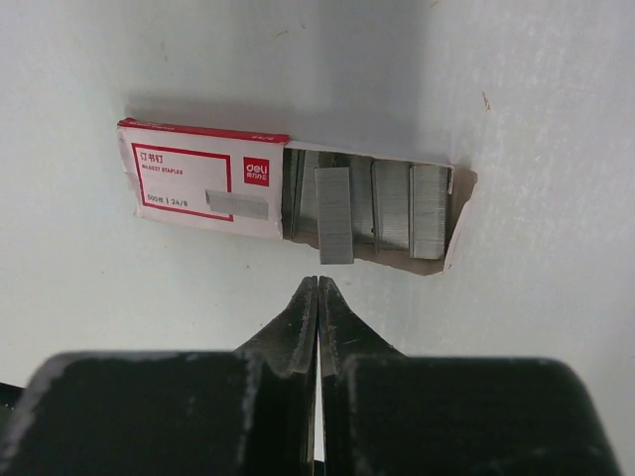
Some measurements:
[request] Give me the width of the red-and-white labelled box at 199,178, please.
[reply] 3.9 centimetres
